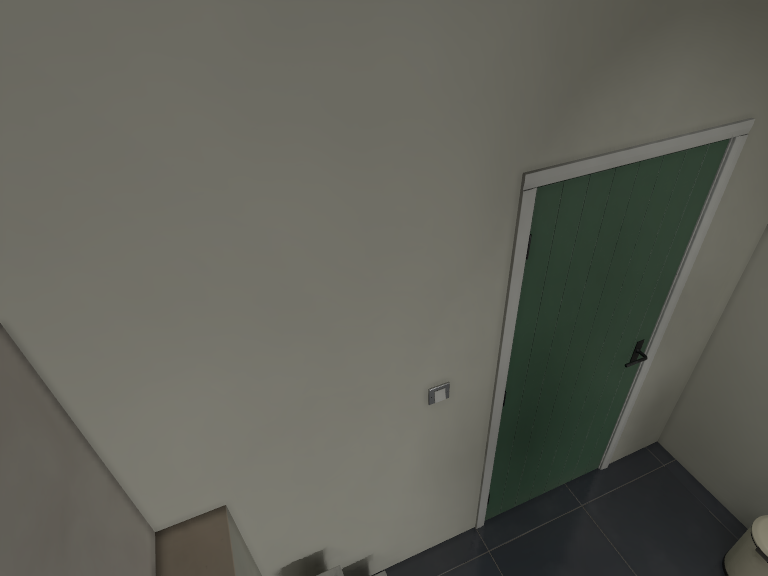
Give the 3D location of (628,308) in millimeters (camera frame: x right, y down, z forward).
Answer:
(1004, 84, 1917)

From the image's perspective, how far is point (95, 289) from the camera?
1.02 m

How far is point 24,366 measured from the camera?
40.62 inches

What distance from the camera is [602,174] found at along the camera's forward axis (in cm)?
143.1

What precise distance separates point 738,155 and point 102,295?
1.99 metres

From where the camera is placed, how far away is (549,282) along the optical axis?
1.62m

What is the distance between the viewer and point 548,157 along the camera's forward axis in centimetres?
131.0

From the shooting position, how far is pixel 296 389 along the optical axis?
4.707 ft

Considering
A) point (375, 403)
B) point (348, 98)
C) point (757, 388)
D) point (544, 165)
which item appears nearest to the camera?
point (348, 98)

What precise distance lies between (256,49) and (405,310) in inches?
31.94

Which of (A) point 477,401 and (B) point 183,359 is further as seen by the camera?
(A) point 477,401

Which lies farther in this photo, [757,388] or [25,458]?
[757,388]

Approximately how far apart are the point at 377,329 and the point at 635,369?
1.50 metres

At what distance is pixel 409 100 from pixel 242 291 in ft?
2.00

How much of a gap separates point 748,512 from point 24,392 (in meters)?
3.17

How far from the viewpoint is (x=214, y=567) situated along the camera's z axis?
4.769 feet

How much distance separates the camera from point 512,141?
1.23 metres

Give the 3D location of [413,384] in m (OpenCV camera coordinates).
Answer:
(0.104, 0.340, 1.644)

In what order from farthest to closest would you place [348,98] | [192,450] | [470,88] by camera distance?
[192,450], [470,88], [348,98]

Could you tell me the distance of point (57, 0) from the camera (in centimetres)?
74.4

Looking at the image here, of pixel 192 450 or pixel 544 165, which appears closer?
pixel 544 165

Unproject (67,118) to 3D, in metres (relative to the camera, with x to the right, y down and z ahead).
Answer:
(-0.566, -0.303, 0.835)

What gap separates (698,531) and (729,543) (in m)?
0.14
